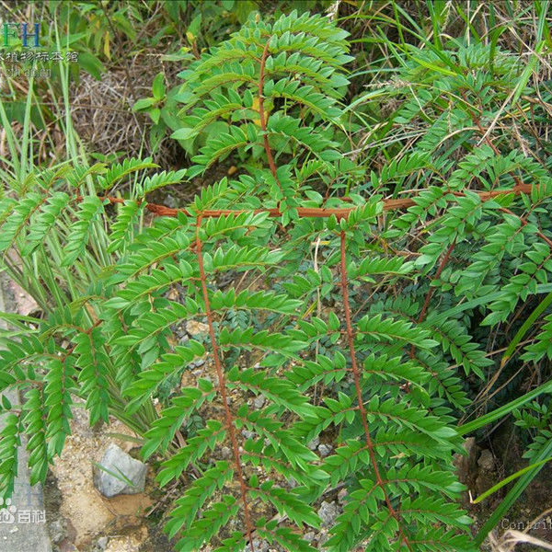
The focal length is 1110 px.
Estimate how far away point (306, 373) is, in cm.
114.5
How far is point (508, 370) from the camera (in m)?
1.411
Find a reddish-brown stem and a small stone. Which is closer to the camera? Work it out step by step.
Reddish-brown stem: pixel (310, 210), depth ≈ 122.3 cm
Small stone: pixel (122, 472), depth ≈ 150.2 cm
Depths: 122.3 < 150.2
Answer: reddish-brown stem
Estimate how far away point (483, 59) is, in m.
1.405
